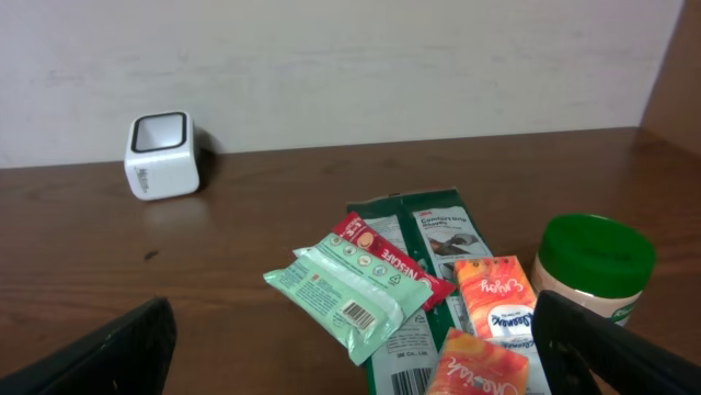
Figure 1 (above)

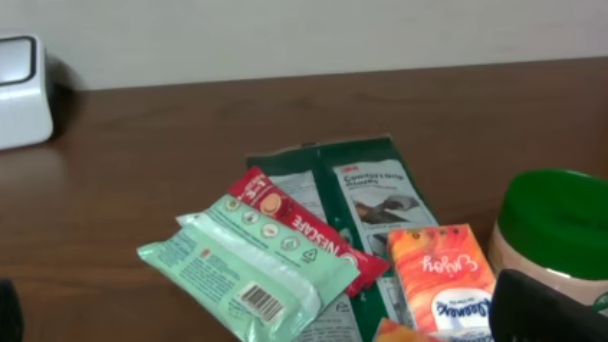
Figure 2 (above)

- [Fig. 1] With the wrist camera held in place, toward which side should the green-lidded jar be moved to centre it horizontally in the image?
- Left
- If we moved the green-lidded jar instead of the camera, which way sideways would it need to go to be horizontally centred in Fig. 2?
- Left
